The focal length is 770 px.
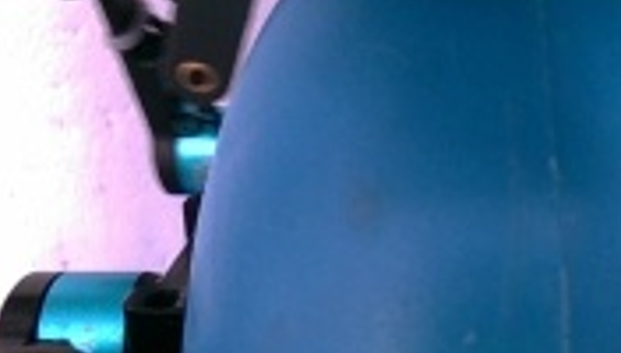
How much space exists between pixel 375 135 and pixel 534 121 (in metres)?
0.014

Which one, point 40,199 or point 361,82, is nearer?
point 361,82

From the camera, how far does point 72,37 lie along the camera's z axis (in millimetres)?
275

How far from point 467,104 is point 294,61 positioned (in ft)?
0.057

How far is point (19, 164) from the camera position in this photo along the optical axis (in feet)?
0.949

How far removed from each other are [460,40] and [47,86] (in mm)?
236

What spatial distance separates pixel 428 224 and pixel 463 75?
0.014 meters

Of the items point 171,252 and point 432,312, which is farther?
point 171,252

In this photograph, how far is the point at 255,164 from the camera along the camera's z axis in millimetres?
73

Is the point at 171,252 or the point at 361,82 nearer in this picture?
the point at 361,82

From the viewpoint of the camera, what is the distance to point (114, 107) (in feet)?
0.925

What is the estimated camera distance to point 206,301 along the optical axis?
72 mm

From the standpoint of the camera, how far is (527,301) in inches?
2.44

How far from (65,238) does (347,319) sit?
0.252m

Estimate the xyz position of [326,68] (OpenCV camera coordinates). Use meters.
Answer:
(0.002, -0.010, 0.072)

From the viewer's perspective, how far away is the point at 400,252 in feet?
0.211

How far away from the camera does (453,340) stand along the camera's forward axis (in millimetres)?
62

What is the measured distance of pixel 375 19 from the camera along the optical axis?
7.1 cm

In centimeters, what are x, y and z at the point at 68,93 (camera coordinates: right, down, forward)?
(-8.3, -2.8, 28.1)

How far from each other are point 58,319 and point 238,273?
3.0cm

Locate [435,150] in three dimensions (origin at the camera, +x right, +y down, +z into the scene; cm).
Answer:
(1.1, -0.2, 6.6)
